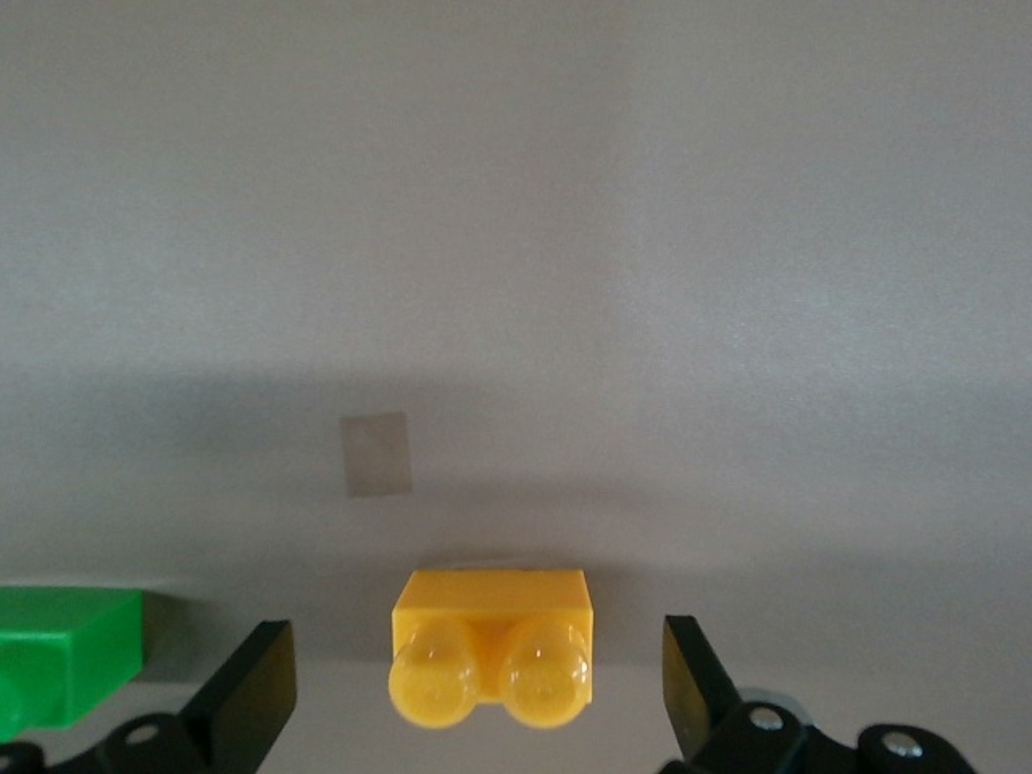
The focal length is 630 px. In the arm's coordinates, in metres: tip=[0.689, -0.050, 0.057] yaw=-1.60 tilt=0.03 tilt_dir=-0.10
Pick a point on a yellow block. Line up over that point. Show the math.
Yellow block: at (492, 652)
Where the gripper would land: (493, 552)
Offset right in the image ~ 0.001 m
Offset up in the image ~ -0.020 m
Image right, in the arm's axes = (cos(yaw), sin(yaw)) = (cos(-1.60), sin(-1.60)) = (-0.029, -1.000)
Image up, in the arm's axes = (-sin(yaw), cos(yaw)) = (1.000, -0.029)
Move = offset right * image right + offset up * image up = 0.001 * (-0.029, -1.000) + (-0.020) * (1.000, -0.029) = (-0.020, 0.000) m
New position = tip + move = (0.689, -0.050) + (-0.020, 0.000) = (0.669, -0.050) m
Distance to move = sqrt((-0.020)**2 + 0.000**2) = 0.02000 m
Lined up before moving (within 0.02 m)? 0.02000 >= 0.02, so no
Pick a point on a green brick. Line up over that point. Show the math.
Green brick: at (66, 652)
Where the gripper would land: (493, 552)
Offset right in the image ~ -0.132 m
Offset up in the image ~ -0.017 m
Image right, in the arm's axes = (cos(yaw), sin(yaw)) = (cos(-1.60), sin(-1.60)) = (-0.029, -1.000)
Image up, in the arm's axes = (-sin(yaw), cos(yaw)) = (1.000, -0.029)
Move = offset right * image right + offset up * image up = -0.132 * (-0.029, -1.000) + (-0.017) * (1.000, -0.029) = (-0.013, 0.132) m
New position = tip + move = (0.689, -0.050) + (-0.013, 0.132) = (0.676, 0.082) m
Distance to move = sqrt((-0.013)**2 + 0.132**2) = 0.133 m
Lined up before moving (within 0.02 m)? 0.133 >= 0.02, so no
